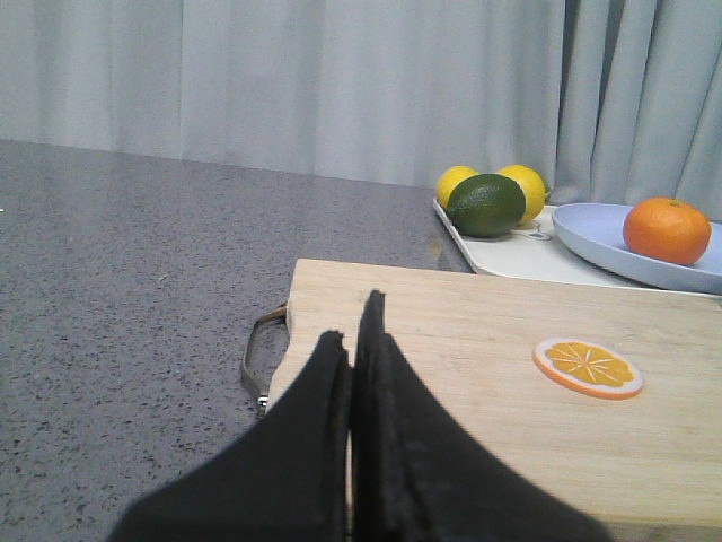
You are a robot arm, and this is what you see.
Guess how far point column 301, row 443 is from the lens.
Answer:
roughly 0.074 m
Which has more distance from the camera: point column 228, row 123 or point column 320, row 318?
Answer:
point column 228, row 123
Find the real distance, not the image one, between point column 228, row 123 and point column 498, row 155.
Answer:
roughly 0.375 m
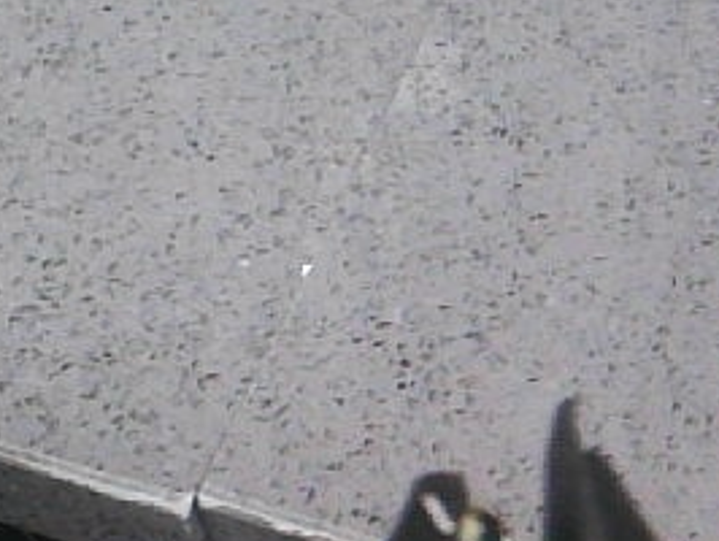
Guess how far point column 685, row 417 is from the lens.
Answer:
roughly 0.277 m
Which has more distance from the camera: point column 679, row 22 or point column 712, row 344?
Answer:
point column 679, row 22
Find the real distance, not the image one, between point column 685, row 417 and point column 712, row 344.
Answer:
roughly 0.020 m
